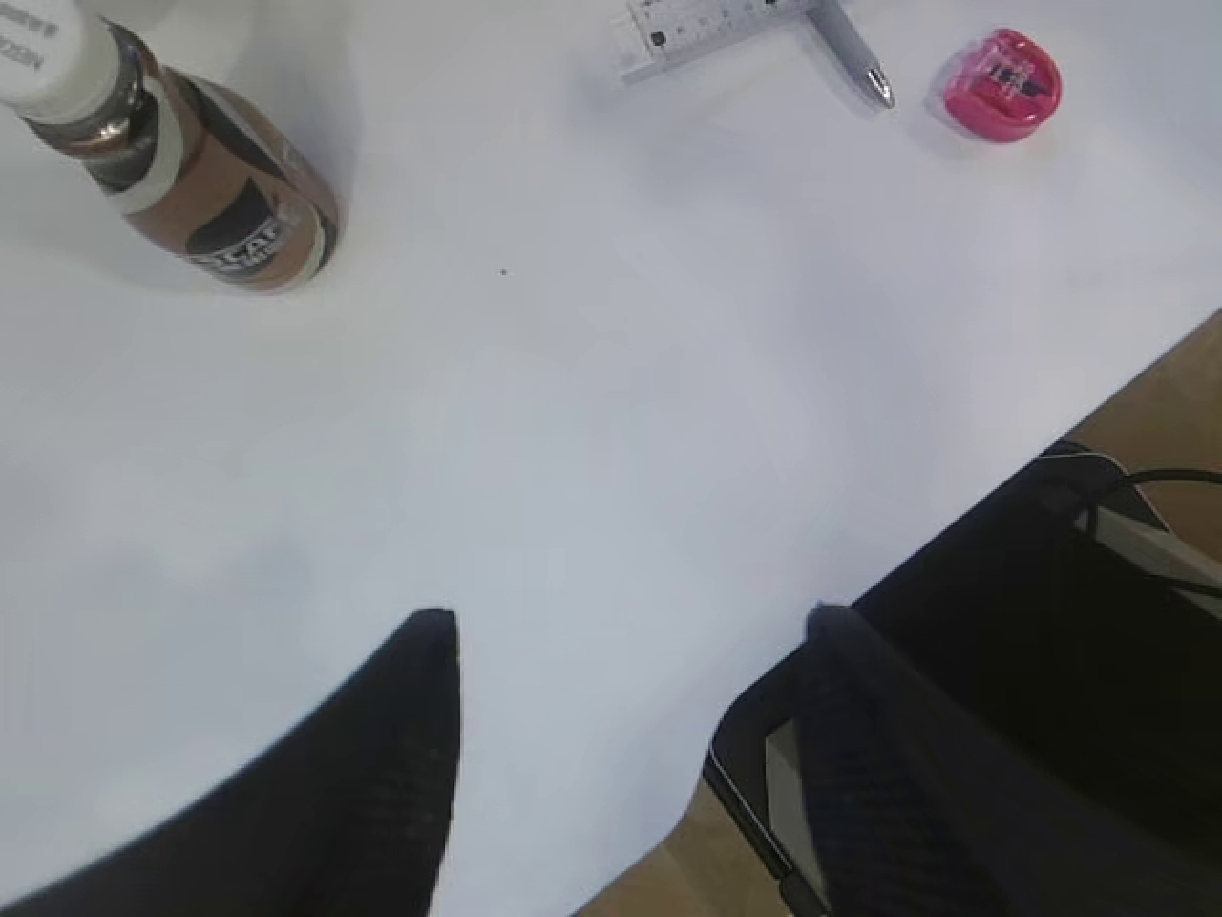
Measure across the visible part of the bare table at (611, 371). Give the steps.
Actual size: about 32.1 cm
Edge pixels: (611, 86), (611, 877)
Size in the image = 877 - 86 = 791 px
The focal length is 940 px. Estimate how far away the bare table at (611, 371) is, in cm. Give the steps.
Distance from the camera = focal length * actual size / size in the image = 940 * 32.1 / 791 = 38.1 cm
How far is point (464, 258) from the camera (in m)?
0.390
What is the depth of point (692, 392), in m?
0.385
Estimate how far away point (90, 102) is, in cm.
23.9
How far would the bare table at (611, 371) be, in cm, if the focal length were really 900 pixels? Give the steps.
Distance from the camera = focal length * actual size / size in the image = 900 * 32.1 / 791 = 36.5 cm
